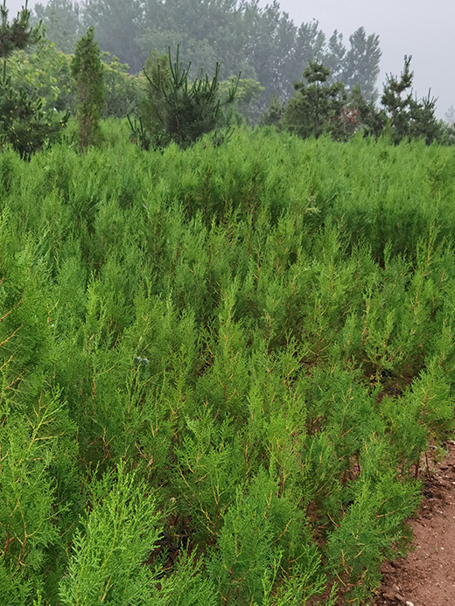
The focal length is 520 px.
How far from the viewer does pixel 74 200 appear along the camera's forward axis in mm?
5942

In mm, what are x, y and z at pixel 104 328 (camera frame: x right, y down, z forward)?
(-848, 177, 3533)

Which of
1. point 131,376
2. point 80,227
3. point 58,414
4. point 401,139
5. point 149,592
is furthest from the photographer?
point 401,139

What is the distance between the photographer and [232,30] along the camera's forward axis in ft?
244

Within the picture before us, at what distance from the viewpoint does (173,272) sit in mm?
4962

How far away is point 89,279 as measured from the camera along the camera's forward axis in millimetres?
4628

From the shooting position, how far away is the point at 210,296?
4756 millimetres

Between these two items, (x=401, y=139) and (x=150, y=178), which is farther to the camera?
(x=401, y=139)

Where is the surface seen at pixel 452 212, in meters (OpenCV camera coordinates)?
(2.54, -1.02, 5.94)

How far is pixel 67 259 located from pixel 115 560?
327cm

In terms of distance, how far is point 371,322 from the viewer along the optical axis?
4.00m

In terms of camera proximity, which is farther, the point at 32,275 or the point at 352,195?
the point at 352,195

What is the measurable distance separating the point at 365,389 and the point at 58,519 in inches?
78.2

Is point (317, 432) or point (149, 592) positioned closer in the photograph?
point (149, 592)

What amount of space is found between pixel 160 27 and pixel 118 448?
3251 inches

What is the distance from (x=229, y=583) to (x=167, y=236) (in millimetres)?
3810

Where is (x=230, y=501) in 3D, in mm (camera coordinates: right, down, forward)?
(14, 947, 2415)

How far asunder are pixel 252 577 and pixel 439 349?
2501mm

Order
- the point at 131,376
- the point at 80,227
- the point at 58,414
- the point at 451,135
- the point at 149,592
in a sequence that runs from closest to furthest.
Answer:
the point at 149,592 → the point at 58,414 → the point at 131,376 → the point at 80,227 → the point at 451,135

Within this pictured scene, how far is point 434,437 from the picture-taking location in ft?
11.4

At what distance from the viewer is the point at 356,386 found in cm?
337

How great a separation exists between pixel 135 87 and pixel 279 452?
38.0m

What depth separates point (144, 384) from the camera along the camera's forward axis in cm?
312
